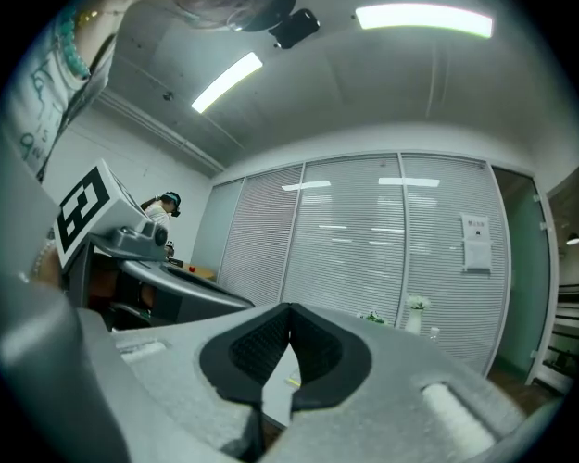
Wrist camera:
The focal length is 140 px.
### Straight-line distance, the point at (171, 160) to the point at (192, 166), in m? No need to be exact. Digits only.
0.47

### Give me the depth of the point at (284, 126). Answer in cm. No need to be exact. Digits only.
230

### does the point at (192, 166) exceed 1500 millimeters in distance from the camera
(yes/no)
yes

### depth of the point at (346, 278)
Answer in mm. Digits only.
1157

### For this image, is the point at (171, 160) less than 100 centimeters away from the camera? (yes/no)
no

